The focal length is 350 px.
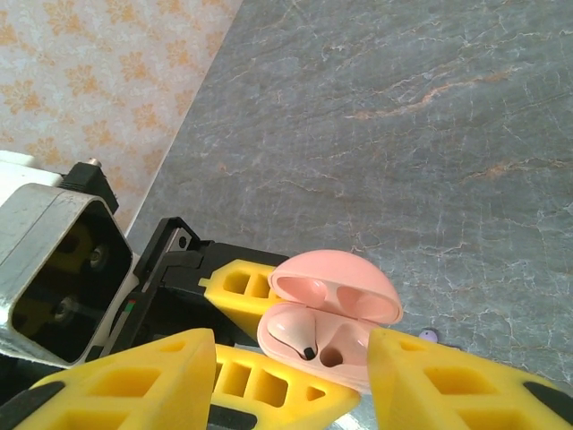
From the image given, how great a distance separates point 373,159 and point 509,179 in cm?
13.5

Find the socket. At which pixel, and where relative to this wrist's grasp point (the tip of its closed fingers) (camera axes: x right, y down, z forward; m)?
[332, 356], offset (0.014, 0.014, 0.025)

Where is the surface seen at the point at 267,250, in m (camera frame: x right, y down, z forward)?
(-0.029, 0.048, 0.442)

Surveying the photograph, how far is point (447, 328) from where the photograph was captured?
0.976ft

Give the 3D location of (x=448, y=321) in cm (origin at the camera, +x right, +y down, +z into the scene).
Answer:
(13.6, 9.4, 29.9)

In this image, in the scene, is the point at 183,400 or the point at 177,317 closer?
the point at 183,400

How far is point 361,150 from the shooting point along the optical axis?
1.331 feet

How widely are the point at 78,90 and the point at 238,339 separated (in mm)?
618

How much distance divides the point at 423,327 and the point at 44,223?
0.985ft

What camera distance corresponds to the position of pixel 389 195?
36.8 centimetres

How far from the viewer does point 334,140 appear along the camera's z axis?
0.434m

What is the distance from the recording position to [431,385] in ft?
0.204

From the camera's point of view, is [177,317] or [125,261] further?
[177,317]

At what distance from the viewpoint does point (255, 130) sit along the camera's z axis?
20.86 inches

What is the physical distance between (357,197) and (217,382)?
29.7 cm

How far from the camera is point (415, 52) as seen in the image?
40.3 cm

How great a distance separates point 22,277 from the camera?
0.085m

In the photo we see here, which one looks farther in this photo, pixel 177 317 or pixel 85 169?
pixel 177 317
